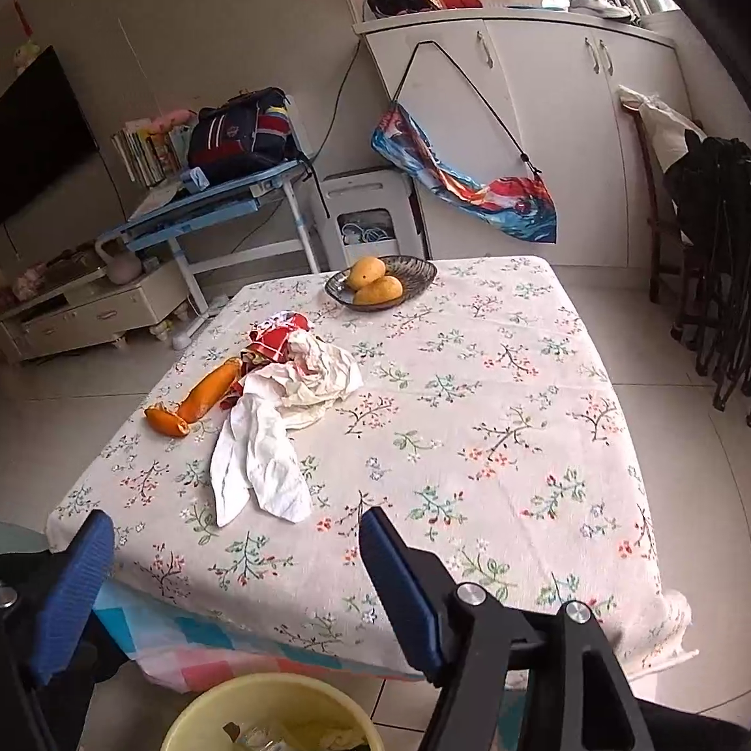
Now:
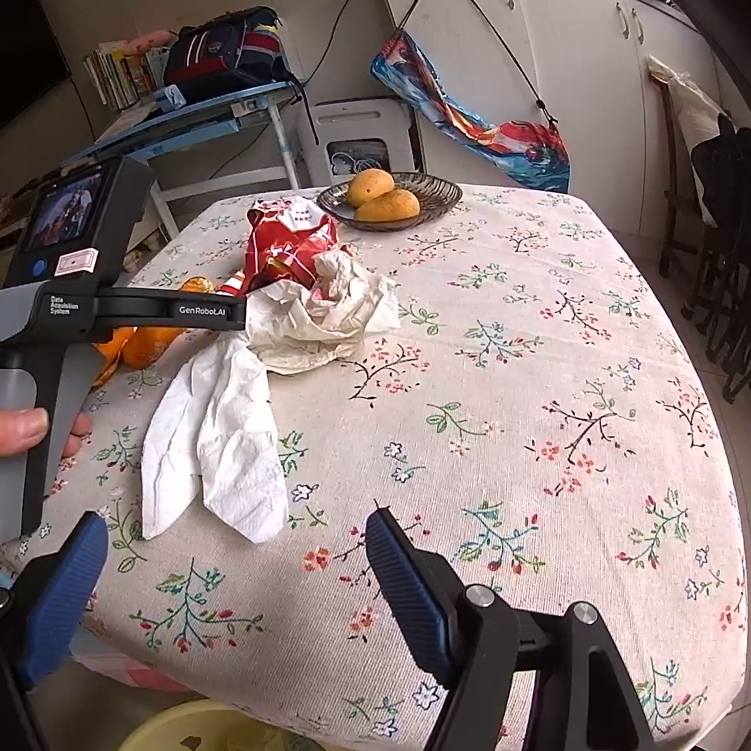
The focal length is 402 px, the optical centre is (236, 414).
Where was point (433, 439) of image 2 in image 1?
[397, 453]
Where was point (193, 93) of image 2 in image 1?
[215, 175]
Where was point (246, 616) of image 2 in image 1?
[282, 558]
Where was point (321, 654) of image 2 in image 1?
[328, 574]
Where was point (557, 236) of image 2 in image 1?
[511, 298]
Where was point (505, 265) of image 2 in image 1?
[464, 329]
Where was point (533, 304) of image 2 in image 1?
[480, 358]
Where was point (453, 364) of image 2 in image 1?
[415, 406]
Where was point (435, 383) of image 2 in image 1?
[401, 420]
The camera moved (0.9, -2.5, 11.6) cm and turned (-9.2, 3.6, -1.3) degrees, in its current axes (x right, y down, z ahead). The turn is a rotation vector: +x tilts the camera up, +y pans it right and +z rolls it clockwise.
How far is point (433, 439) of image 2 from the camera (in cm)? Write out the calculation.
Same point in image 1: (397, 453)
Lens distortion: too large to triangulate
Depth ≈ 17.0 cm
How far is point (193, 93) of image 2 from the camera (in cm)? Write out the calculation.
Same point in image 1: (215, 175)
Lens distortion: too large to triangulate
Depth ≈ 85.8 cm
